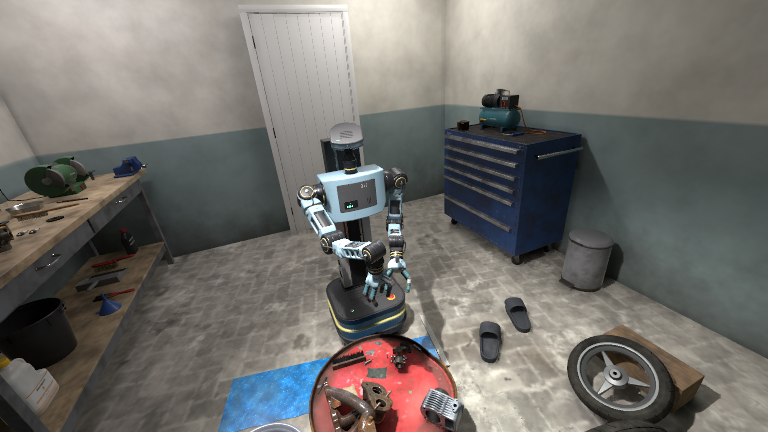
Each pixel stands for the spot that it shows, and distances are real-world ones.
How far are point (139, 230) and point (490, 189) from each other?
3.123 meters

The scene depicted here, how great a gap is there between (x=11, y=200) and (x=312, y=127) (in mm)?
2117

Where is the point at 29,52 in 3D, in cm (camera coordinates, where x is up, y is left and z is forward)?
(115.0, 249.3, 210.9)

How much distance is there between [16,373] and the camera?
1.213m

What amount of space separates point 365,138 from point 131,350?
2.593 m

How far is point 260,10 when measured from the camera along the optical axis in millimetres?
2431

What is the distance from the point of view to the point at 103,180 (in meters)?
2.269

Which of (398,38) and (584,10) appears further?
(398,38)

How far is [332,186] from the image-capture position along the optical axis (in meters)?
1.423

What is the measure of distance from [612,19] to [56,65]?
3.759m

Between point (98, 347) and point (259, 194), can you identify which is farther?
point (259, 194)

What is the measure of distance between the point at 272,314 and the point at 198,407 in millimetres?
662

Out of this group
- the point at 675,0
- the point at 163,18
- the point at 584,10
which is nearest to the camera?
the point at 675,0

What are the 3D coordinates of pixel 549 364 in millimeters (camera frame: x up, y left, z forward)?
(-777, -866, 1569)

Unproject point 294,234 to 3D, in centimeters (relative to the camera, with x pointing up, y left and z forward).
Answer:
(-19.7, 95.5, 319.8)

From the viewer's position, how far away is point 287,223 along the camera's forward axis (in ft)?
10.740

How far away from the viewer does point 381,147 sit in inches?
133.26

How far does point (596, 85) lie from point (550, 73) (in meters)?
0.372

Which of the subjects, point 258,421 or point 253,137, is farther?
point 253,137

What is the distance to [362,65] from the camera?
9.832ft

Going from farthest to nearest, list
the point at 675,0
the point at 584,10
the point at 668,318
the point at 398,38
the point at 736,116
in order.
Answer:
the point at 398,38
the point at 584,10
the point at 668,318
the point at 675,0
the point at 736,116

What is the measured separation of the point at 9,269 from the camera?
1.105 metres

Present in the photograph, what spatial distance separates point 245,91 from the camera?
2.690 meters
